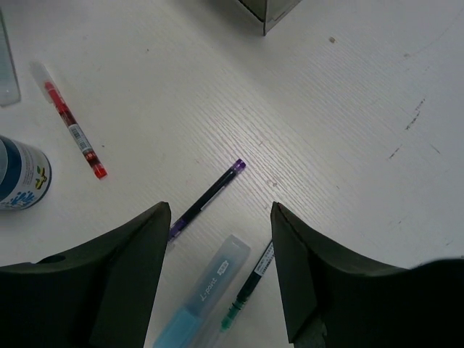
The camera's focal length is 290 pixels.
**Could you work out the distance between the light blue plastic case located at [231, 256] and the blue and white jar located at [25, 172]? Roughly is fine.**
About 19 centimetres.

